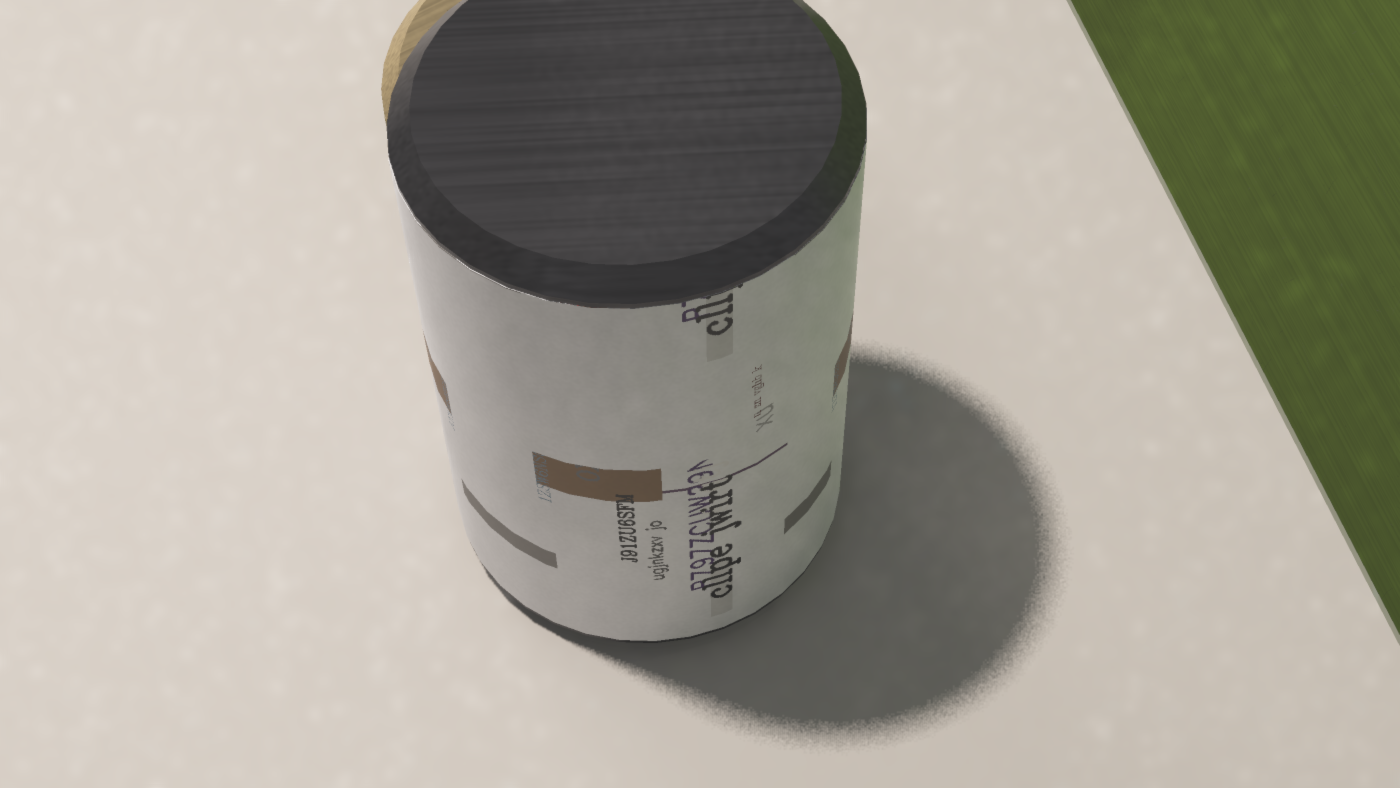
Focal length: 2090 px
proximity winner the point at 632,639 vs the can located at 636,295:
can located at 636,295
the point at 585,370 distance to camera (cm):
31.5
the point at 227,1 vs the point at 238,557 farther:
point at 227,1
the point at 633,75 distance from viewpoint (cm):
32.1
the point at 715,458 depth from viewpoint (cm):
33.8
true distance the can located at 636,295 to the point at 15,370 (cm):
18.2
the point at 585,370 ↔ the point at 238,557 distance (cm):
11.7
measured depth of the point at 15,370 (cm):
42.7
